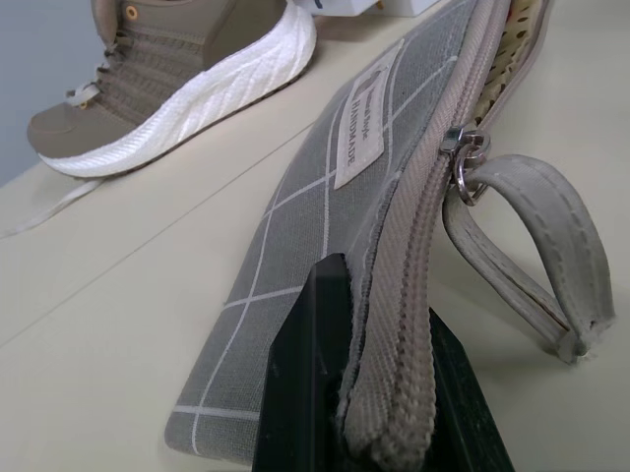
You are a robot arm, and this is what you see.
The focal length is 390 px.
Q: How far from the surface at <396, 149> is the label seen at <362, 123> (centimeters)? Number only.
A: 2.8
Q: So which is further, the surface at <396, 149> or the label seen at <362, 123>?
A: label seen at <362, 123>
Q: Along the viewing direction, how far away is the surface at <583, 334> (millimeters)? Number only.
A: 80
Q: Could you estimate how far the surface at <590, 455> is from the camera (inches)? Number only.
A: 3.1
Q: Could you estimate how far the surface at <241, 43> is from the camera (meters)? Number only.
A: 0.296
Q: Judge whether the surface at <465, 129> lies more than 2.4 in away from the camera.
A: yep
